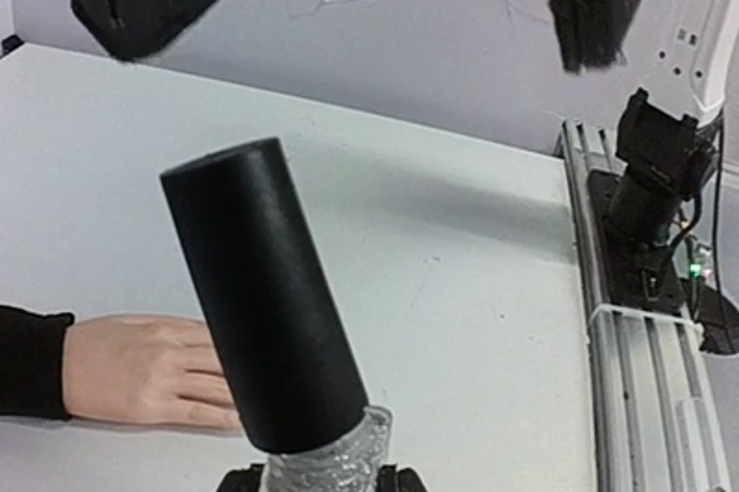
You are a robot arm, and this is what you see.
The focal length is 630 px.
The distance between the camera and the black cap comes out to 73 millimeters.
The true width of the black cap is 15 millimeters.
